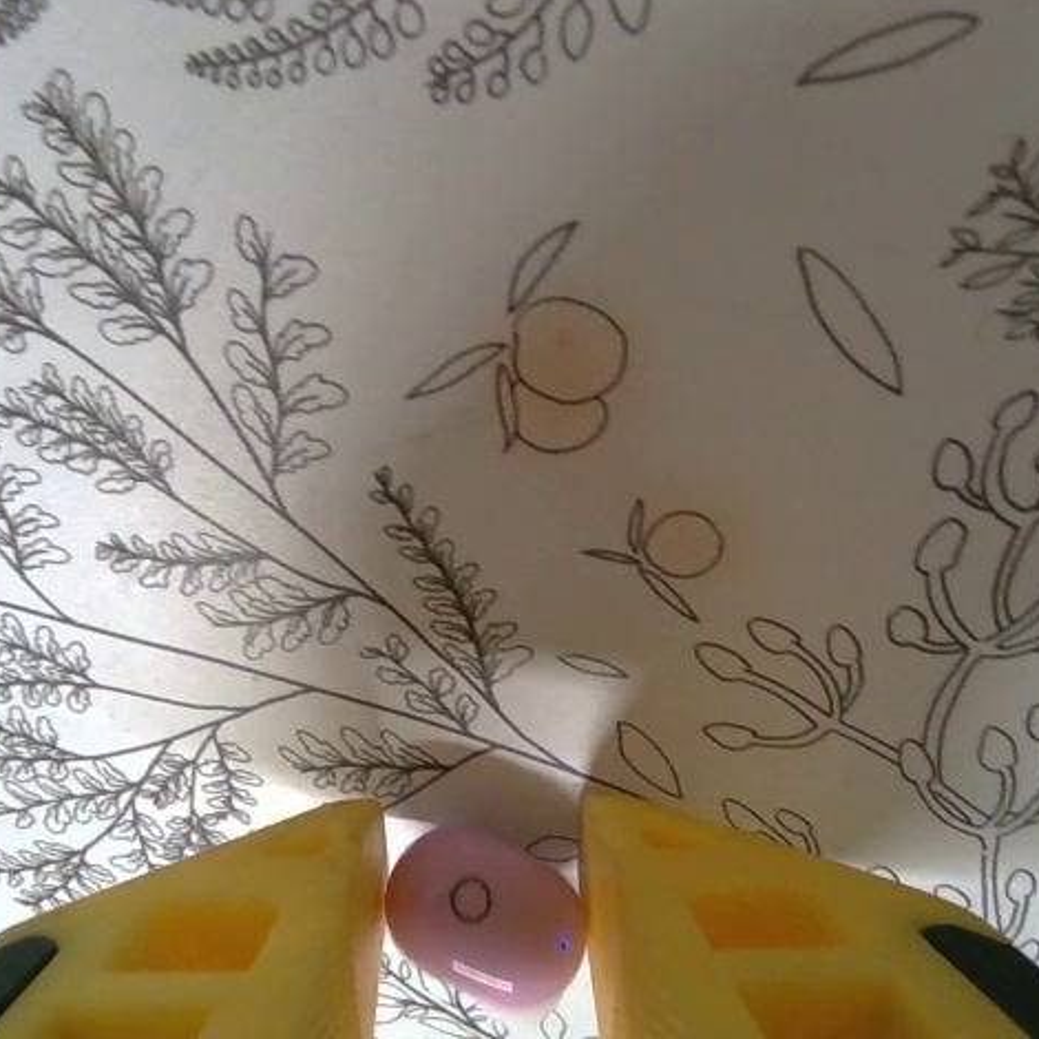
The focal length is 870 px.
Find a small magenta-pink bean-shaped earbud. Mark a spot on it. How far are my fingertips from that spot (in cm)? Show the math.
Where the fingertips would meet: pixel (483, 836), depth ≈ 9.3 cm
Small magenta-pink bean-shaped earbud: pixel (483, 916), depth ≈ 9.0 cm
Ahead = object depth - fingertip depth = 9.0 - 9.3 = -0.3 cm
Right of the fingertips ≈ 0.0 cm
Down from the fingertips ≈ 0.7 cm
Straight-line distance = √(ahead² + right² + down²) = √((-0.3)² + 0.0² + 0.7²) = 0.8 cm
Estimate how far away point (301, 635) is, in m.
0.088
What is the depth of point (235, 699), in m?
0.094
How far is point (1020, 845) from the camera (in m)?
0.087
